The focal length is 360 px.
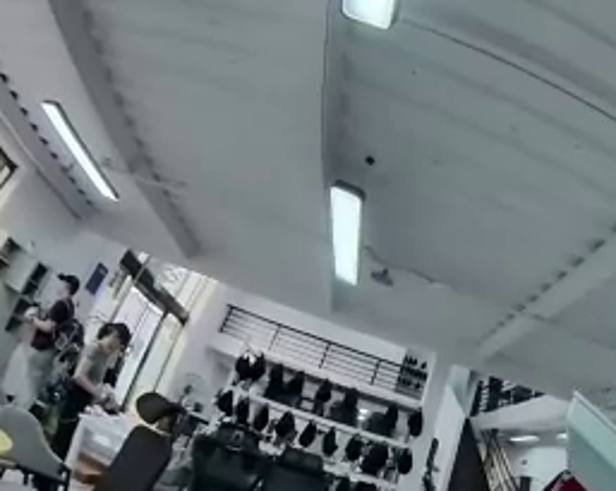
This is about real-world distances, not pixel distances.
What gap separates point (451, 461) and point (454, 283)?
369.0 centimetres

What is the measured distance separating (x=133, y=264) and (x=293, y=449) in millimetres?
5511

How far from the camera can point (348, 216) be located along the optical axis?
2.345 meters

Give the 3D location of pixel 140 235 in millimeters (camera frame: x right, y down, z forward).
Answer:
(-2170, -171, 5018)

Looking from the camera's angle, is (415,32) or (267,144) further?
(267,144)

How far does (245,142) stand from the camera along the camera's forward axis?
9.234 ft

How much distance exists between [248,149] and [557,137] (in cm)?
210.7

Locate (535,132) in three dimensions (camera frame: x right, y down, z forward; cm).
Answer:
(109.1, -63.9, 161.4)

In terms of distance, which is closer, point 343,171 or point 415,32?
point 415,32

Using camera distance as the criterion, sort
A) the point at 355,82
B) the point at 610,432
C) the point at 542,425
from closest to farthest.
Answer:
the point at 610,432
the point at 355,82
the point at 542,425

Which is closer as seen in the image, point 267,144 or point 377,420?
point 267,144

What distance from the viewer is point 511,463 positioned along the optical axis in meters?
5.370

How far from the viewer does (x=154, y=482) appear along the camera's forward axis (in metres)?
1.304

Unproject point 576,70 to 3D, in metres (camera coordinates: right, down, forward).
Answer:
(1.067, -0.849, 1.271)

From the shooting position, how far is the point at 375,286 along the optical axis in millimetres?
3835

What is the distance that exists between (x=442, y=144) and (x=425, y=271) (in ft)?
4.770

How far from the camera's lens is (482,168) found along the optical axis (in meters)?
1.981

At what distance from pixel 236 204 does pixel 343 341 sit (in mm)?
5748

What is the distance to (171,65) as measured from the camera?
2506 mm

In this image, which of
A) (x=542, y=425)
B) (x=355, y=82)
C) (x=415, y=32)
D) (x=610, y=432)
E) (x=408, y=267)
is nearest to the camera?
(x=610, y=432)

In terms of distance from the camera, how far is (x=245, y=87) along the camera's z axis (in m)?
2.379

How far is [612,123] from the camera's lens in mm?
1315

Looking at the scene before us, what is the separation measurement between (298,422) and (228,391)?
736 mm
